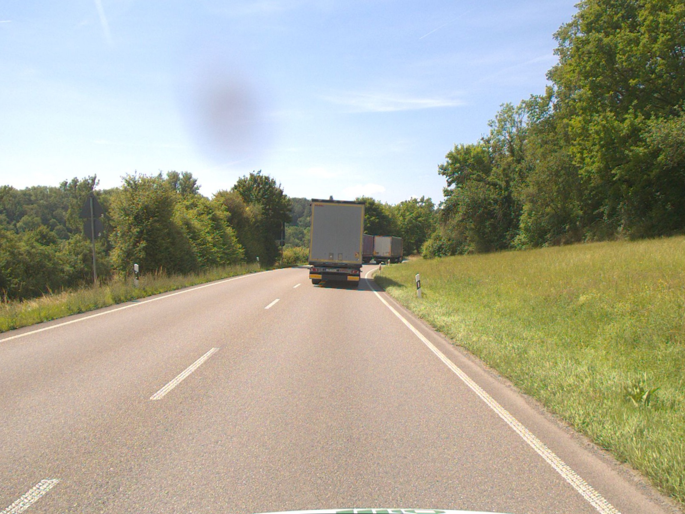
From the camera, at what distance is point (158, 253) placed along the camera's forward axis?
33.2m

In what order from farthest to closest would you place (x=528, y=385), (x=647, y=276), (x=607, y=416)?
(x=647, y=276) → (x=528, y=385) → (x=607, y=416)

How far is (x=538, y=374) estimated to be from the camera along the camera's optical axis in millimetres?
8085

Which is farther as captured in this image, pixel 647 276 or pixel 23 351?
pixel 647 276

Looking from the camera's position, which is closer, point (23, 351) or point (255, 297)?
point (23, 351)

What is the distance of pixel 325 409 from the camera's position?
6.88m

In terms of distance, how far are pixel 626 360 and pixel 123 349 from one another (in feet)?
25.2

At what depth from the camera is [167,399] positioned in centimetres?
719

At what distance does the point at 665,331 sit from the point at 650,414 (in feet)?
19.5

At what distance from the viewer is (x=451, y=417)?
6651 millimetres

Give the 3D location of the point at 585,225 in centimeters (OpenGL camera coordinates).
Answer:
(2028, 251, -5731)

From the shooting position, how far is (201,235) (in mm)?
42237

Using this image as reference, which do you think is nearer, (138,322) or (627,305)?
(627,305)

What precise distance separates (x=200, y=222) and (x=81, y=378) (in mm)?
36866

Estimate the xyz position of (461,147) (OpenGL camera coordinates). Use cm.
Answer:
(1367, 1194, -7880)

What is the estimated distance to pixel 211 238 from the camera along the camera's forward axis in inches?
1691

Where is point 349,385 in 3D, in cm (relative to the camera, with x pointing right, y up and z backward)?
(9, -147, -832)

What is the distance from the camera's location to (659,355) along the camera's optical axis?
10007 mm

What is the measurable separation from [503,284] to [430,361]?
50.1ft

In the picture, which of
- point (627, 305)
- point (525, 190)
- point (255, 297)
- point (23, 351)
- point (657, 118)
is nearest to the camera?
point (23, 351)

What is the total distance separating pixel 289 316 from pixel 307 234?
15.1 metres

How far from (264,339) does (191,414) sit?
5.95 meters

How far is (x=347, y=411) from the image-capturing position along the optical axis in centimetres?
686
